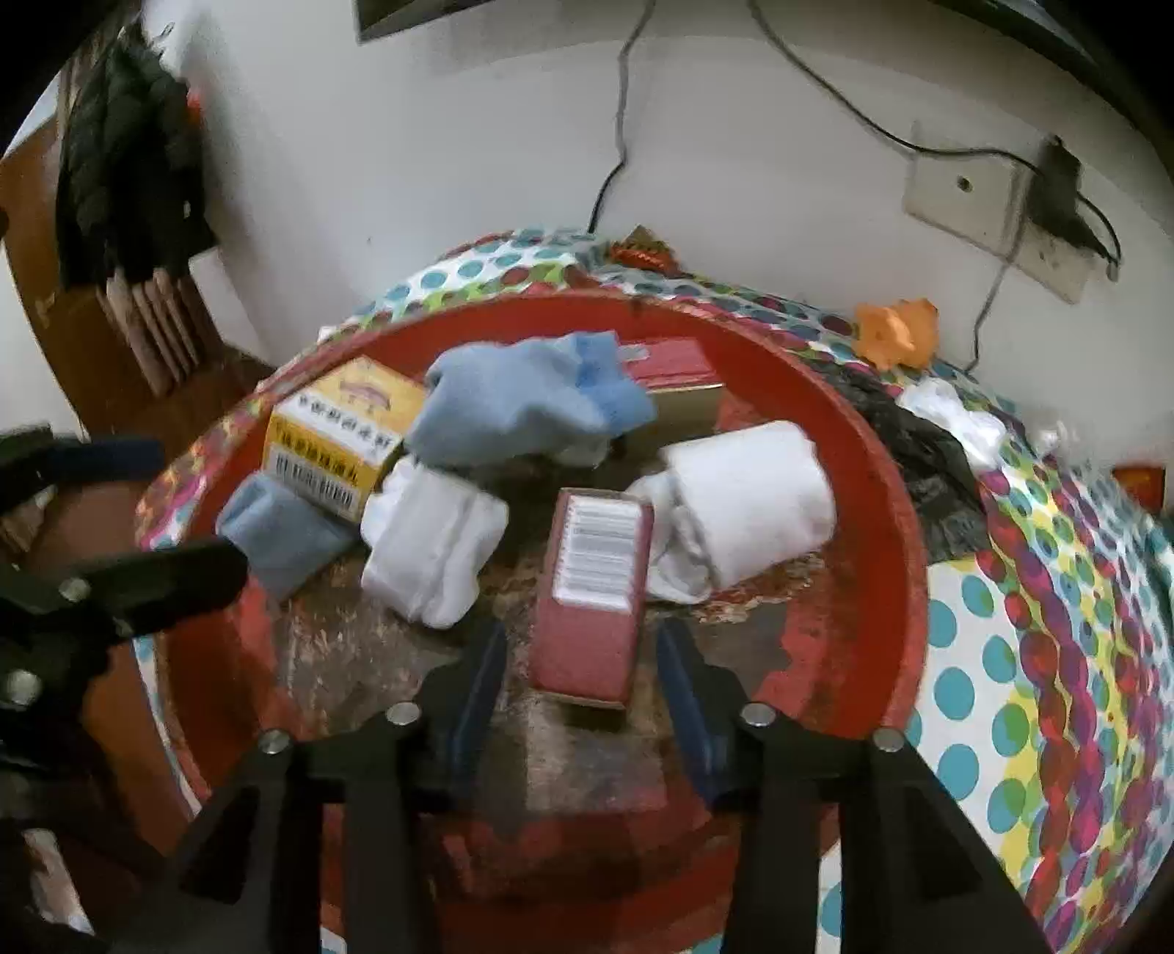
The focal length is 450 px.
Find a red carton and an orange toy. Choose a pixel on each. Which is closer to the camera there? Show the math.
Red carton: at (588, 614), depth ≈ 12.4 cm
Orange toy: at (902, 332), depth ≈ 23.3 cm
Compare the depths: 12.4 < 23.3
Closer: red carton
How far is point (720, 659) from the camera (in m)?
0.150
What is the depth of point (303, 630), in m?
0.162
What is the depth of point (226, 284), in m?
1.200
